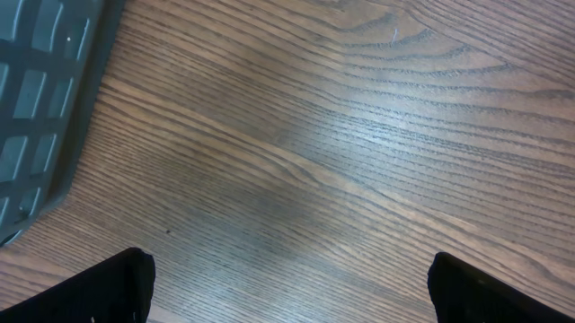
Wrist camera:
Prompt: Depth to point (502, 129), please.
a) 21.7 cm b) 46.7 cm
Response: a) 21.7 cm

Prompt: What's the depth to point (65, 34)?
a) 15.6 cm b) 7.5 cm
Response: a) 15.6 cm

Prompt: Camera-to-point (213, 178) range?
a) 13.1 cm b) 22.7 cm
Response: b) 22.7 cm

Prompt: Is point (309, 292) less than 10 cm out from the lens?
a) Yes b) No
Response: b) No

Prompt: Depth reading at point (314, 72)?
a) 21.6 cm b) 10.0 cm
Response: a) 21.6 cm

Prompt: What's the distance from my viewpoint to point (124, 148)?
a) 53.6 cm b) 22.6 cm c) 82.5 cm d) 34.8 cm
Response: b) 22.6 cm

